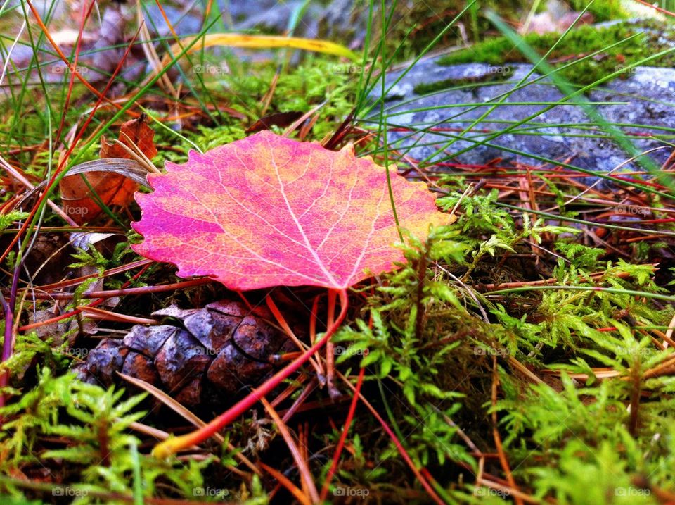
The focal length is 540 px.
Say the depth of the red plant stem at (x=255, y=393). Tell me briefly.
It's roughly 7.4cm from the lens.
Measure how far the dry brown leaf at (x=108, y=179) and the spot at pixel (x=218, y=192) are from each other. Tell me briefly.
About 3.6cm apart.
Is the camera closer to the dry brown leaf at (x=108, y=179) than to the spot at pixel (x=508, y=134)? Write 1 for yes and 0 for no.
1
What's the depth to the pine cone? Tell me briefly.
Approximately 8.9cm.
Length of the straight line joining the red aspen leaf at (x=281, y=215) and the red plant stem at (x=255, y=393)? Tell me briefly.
It comes to 3.8cm.
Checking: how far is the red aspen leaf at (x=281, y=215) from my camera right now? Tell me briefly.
The camera is 10.2cm from the red aspen leaf at (x=281, y=215).
